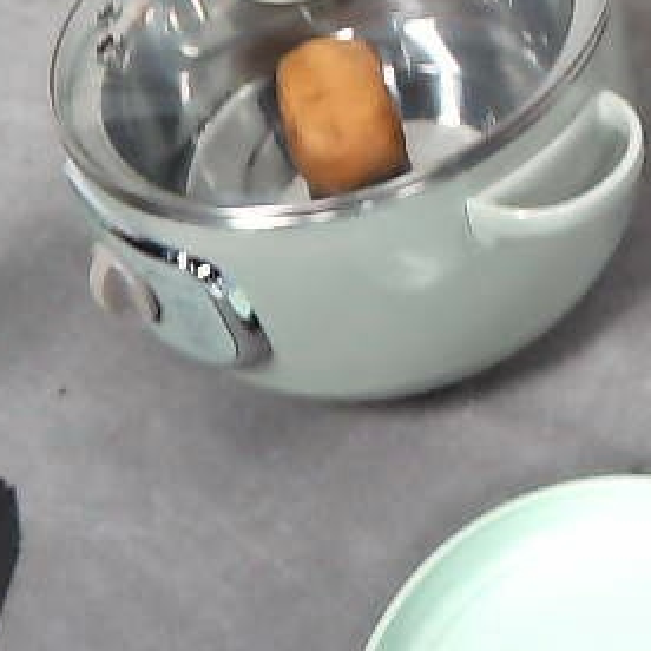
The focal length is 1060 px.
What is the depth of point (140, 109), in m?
0.48
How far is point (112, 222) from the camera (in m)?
0.42
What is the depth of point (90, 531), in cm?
46.8
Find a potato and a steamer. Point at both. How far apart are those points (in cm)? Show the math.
Potato: at (343, 114), depth ≈ 46.0 cm
Steamer: at (366, 246), depth ≈ 37.9 cm
Gap across the image ≈ 5.9 cm
Depth gap = 46.0 − 37.9 = 8.1 cm
Distance = √(gap across the image² + depth gap²) = √(5.9² + 8.1²) = 10.0 cm
